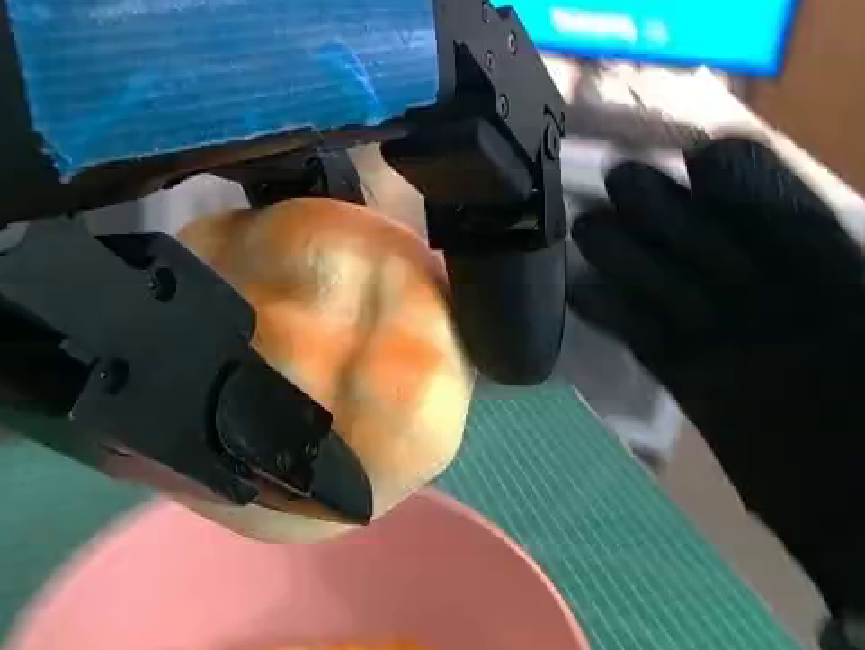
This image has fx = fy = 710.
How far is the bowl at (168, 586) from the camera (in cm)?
26.5
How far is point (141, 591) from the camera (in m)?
0.267
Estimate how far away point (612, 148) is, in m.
1.077
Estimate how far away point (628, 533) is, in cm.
43.7
